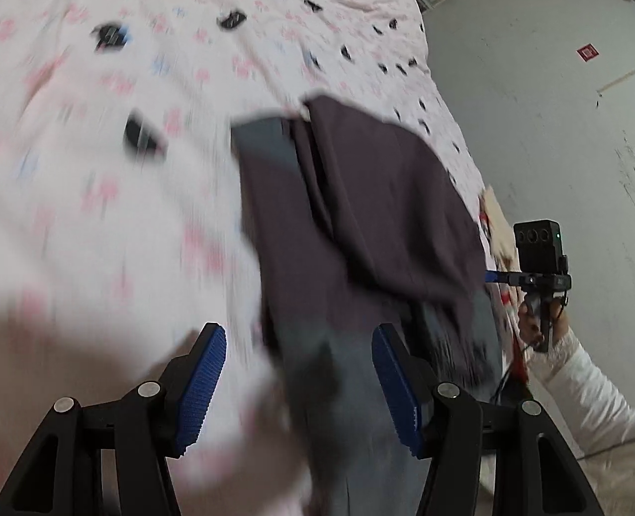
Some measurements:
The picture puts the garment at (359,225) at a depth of 18.6 cm.
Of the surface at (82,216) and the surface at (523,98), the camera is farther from the surface at (523,98).
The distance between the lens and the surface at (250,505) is 10.7 cm.
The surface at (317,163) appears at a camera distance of 19.0 cm.
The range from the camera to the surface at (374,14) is 54.9 cm.
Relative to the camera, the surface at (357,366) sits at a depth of 15.4 cm.
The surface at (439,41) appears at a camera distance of 146.5 cm.
